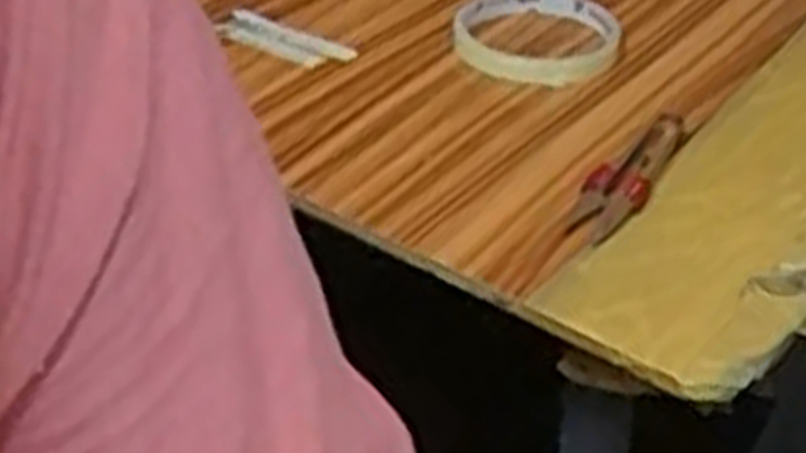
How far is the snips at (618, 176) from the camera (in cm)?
63.4
